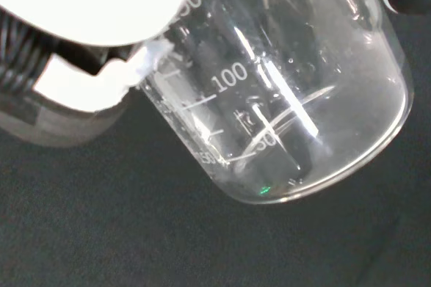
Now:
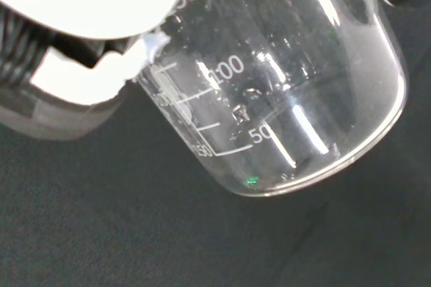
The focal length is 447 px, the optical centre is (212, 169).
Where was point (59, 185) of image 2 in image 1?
[86, 212]
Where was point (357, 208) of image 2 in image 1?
out of view
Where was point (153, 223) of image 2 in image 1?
[191, 250]
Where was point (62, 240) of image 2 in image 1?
[93, 272]
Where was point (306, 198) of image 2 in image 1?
[369, 215]
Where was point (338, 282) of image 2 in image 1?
out of view
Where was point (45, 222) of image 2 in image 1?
[73, 253]
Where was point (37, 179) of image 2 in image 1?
[62, 207]
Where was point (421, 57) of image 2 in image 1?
out of view
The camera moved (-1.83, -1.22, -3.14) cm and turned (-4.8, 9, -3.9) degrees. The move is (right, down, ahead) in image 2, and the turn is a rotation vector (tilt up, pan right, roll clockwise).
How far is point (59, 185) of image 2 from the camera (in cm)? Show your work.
Same point in image 1: (86, 212)
Lens distortion: small
Corrected for the turn = (86, 212) rotated by (4.8, -9, 3.9) degrees = (5, 164)
Parallax in x = 5 - 59 = -54 px
Pixels from centre = 5 - 212 = -207 px
Depth = (focal length * move right - pixels from centre * move ahead) / parallax = (447 * (-1.83) - (-207) * (-3.14)) / (-54) = (-818.01 - 649.98) / (-54) = -1467.99 / (-54) = 27.2 cm
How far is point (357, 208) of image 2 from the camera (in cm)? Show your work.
Same point in image 1: out of view, so can't triangulate
Depth ≈ 38.0 cm
